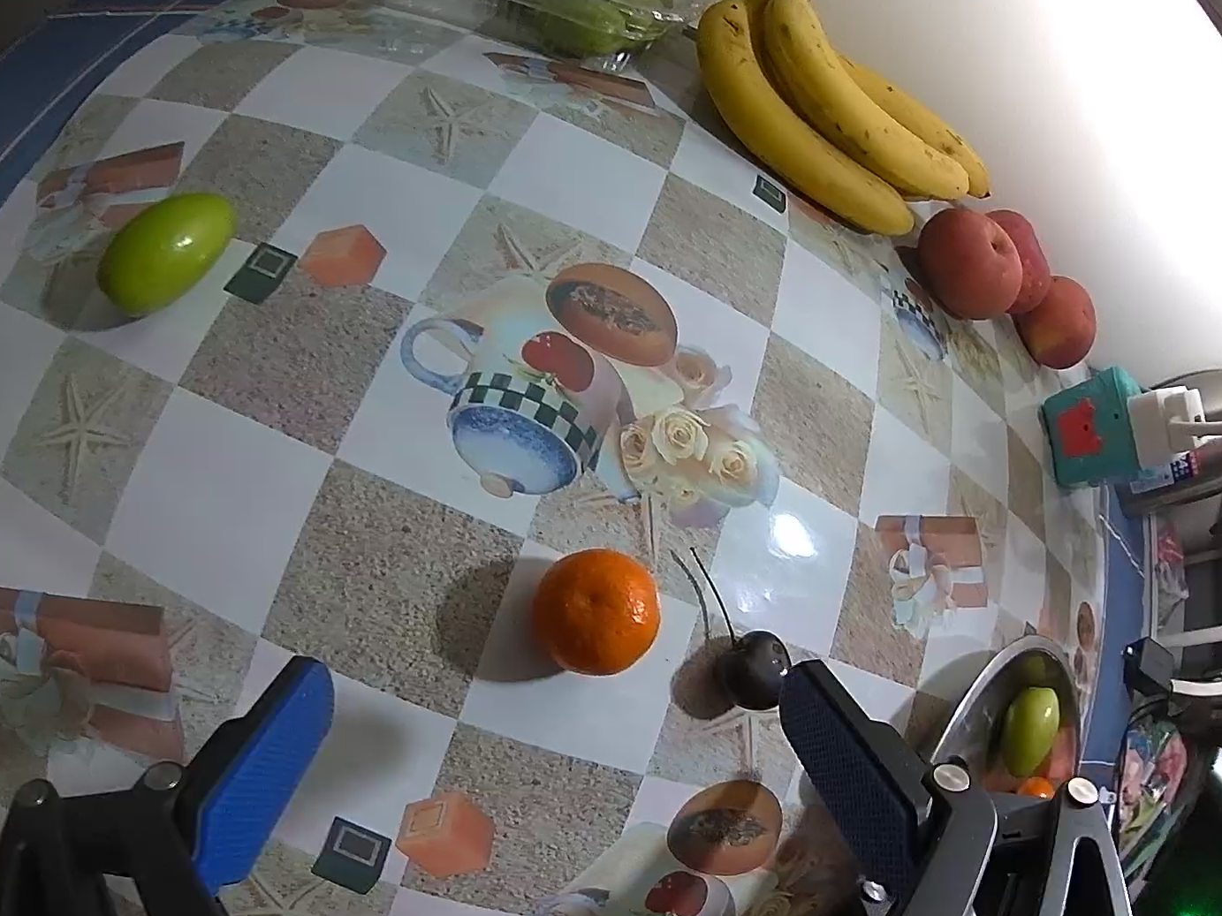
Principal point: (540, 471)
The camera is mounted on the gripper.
xyz of the orange mandarin relative to the camera, in mm, axes x right, y down, z forward. Answer: (11, 30, 144)
camera frame is x right, y down, z forward. where is the dark cherry, in mm? Answer: (67, 56, 167)
